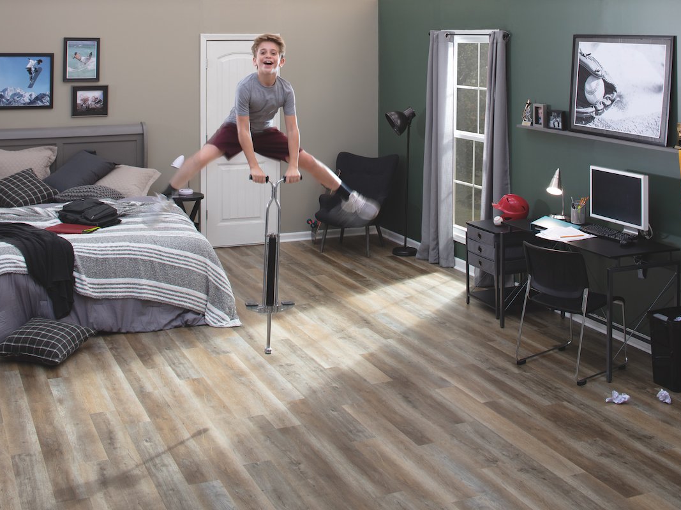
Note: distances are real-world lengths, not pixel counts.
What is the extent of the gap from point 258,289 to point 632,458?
12.2ft

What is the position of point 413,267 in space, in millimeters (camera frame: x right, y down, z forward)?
(680, 116, 7819)

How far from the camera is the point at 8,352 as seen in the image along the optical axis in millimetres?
5314

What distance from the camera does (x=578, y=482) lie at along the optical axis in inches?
155

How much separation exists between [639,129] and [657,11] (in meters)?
0.74

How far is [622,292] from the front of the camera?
5789 mm

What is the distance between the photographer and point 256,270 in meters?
7.73

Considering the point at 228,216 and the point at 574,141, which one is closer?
the point at 574,141

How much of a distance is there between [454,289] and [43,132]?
398cm

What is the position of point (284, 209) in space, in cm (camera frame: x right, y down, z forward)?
(-59, -48, 876)

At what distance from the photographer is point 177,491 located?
3.84 metres

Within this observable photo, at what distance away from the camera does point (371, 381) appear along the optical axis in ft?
16.9

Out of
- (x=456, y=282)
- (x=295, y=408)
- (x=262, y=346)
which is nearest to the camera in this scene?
(x=295, y=408)

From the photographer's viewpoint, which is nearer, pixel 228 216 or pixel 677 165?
pixel 677 165

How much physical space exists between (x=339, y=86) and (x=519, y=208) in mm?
3046

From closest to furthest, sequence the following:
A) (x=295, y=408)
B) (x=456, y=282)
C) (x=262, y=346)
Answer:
(x=295, y=408), (x=262, y=346), (x=456, y=282)

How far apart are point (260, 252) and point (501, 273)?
3106mm

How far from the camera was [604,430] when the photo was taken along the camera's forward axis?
4485 millimetres

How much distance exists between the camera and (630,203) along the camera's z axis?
542 centimetres

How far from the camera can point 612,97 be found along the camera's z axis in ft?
18.6

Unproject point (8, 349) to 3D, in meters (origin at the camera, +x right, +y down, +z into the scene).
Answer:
(-2.09, 0.60, 5.31)

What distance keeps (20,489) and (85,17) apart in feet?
16.8

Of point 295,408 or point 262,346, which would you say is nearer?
point 295,408
